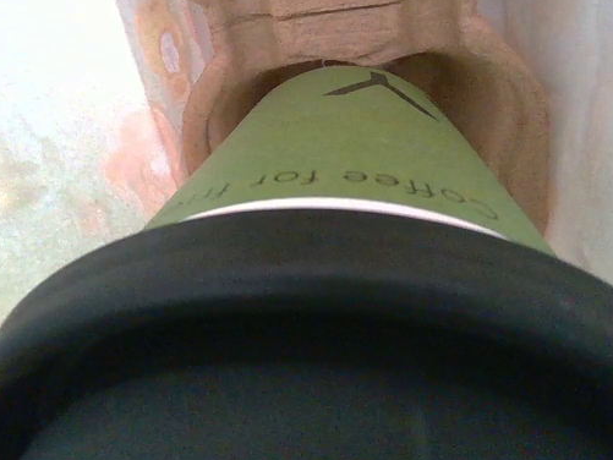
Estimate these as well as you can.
<question>If a ripple spread out evenly in all directions from the camera, which object would it pass second, the takeout coffee at pixel (345, 153) or the black lid at pixel (333, 355)?</question>
<answer>the takeout coffee</answer>
<question>If this scene were split into depth-ordered layers for compositing, would the layer for the black lid at pixel (333, 355) sit below the layer for the takeout coffee at pixel (345, 153)?</question>
<answer>no</answer>
